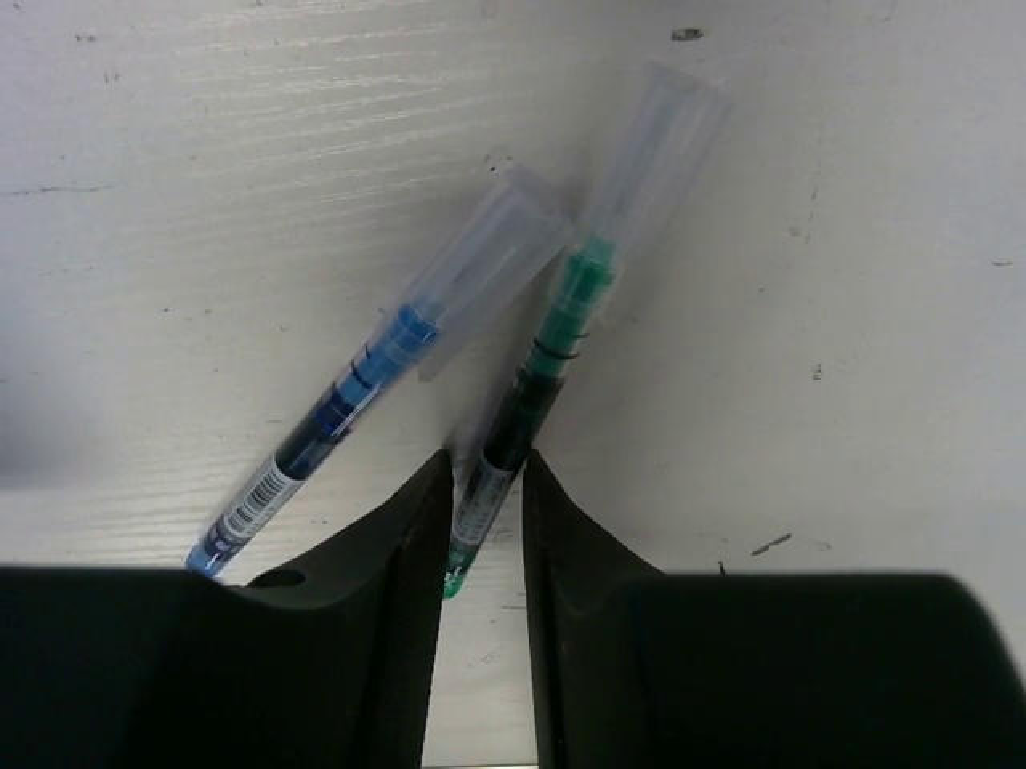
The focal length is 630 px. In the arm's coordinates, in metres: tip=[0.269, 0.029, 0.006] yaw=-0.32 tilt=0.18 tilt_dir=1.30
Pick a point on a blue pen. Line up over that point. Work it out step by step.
Blue pen: at (345, 410)
Spot straight below the gripper: (486, 463)
Error right in the image ~ -0.029 m
Error up in the image ~ 0.022 m
Image right, in the arm's axes = (cos(yaw), sin(yaw)) = (cos(-0.32), sin(-0.32)) = (0.949, -0.315)
Image up, in the arm's axes = (-sin(yaw), cos(yaw)) = (0.315, 0.949)
Move = error right * image right + error up * image up = -0.029 * (0.949, -0.315) + 0.022 * (0.315, 0.949) = (-0.021, 0.030) m
Target = tip + move = (0.269, 0.029) + (-0.021, 0.030) = (0.248, 0.059) m
Distance to move = sqrt((-0.021)**2 + 0.030**2) = 0.037 m
Lined up to begin with (within 0.02 m)? 0.037 >= 0.02, so no
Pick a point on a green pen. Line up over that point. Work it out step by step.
Green pen: at (553, 345)
Spot straight below the gripper: (486, 463)
Error right in the image ~ 0.013 m
Error up in the image ~ 0.037 m
Image right, in the arm's axes = (cos(yaw), sin(yaw)) = (cos(-0.32), sin(-0.32)) = (0.949, -0.315)
Image up, in the arm's axes = (-sin(yaw), cos(yaw)) = (0.315, 0.949)
Move = error right * image right + error up * image up = 0.013 * (0.949, -0.315) + 0.037 * (0.315, 0.949) = (0.024, 0.031) m
Target = tip + move = (0.269, 0.029) + (0.024, 0.031) = (0.293, 0.060) m
Distance to move = sqrt(0.024**2 + 0.031**2) = 0.039 m
Lined up to begin with (within 0.02 m)? 0.039 >= 0.02, so no
